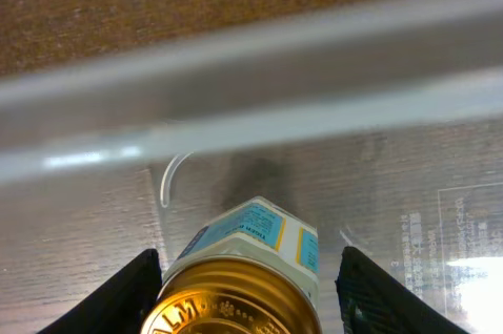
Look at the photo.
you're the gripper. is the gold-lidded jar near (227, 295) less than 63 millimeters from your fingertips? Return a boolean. True
